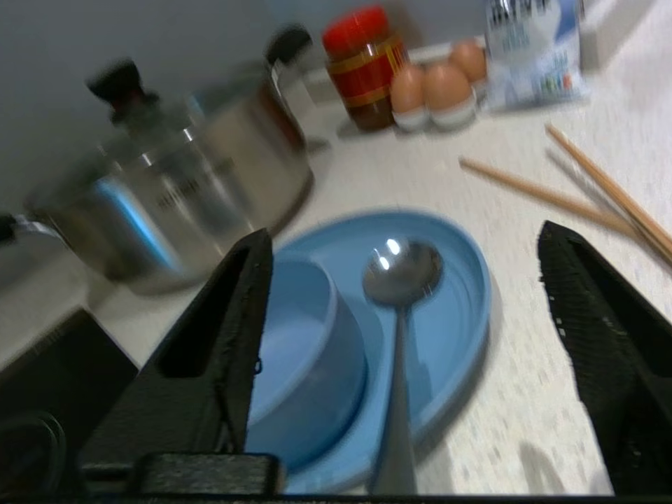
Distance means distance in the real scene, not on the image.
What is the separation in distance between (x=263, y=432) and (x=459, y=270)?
147 millimetres

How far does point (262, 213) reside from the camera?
421mm

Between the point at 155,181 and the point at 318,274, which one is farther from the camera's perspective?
the point at 155,181

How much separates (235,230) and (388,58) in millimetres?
256

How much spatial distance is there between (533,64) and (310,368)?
344 mm

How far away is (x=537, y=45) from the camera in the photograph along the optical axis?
15.08 inches

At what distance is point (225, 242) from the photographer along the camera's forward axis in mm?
409

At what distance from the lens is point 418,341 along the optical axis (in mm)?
252

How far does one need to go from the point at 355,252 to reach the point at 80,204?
222 millimetres

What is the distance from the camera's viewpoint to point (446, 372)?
225 millimetres

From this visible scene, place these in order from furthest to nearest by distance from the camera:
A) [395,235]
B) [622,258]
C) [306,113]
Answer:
1. [306,113]
2. [395,235]
3. [622,258]

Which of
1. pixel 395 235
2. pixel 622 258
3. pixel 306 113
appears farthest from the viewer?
pixel 306 113

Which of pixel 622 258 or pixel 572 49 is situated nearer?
pixel 622 258

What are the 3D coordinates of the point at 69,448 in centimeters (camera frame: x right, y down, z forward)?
(-18.5, 13.7, 32.2)

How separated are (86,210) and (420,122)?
1.065 ft

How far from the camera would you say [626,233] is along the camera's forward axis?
0.809 ft

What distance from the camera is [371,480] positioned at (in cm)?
18.9

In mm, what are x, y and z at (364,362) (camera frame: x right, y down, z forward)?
(16, 60, 244)

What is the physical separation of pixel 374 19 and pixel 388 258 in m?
0.317

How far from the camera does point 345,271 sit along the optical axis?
32.6 cm

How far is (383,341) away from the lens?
0.262 meters

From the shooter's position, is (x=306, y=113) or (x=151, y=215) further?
(x=306, y=113)

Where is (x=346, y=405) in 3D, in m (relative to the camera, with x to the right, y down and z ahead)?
(0.006, 0.075, 0.222)
